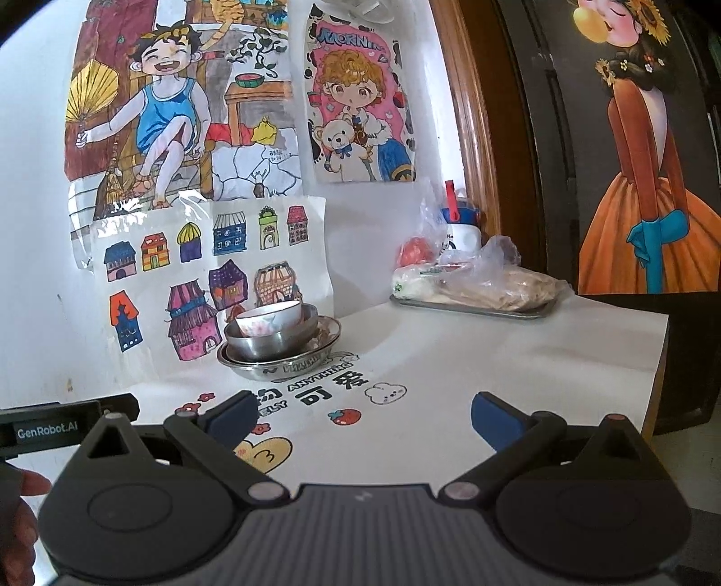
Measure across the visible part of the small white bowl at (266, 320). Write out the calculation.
True size ≈ 8.2 cm
Edges: (240, 329), (301, 308)
Size in pixels = √((301 - 240)² + (329 - 308)²) = 65 px
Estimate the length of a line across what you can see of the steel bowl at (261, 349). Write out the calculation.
True size ≈ 11.3 cm
Edges: (229, 346), (317, 325)
Size in pixels = √((317 - 229)² + (346 - 325)²) = 90 px
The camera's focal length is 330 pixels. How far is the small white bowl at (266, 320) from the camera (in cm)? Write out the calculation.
Depth = focal length · true size / size in pixels = 330 · 8.2 / 65 = 41.6 cm
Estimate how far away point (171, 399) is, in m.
0.351
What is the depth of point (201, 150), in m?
0.403
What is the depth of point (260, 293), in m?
0.502
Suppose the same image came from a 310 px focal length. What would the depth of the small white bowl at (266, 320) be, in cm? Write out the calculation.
Depth = focal length · true size / size in pixels = 310 · 8.2 / 65 = 39.1 cm
